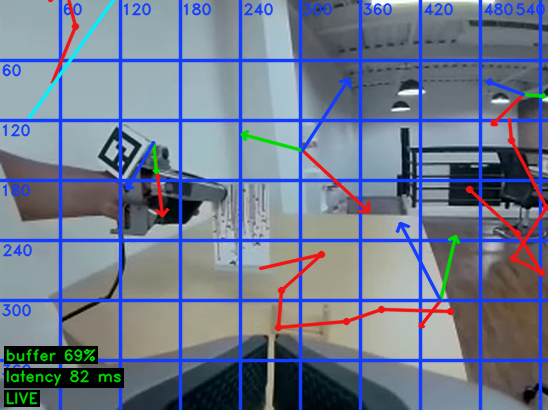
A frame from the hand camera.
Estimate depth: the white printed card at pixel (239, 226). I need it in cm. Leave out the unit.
38.7
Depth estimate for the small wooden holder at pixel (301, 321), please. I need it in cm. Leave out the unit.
43.1
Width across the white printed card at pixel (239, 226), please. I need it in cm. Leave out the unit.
8.5
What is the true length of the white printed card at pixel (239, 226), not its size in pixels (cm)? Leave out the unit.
13.1
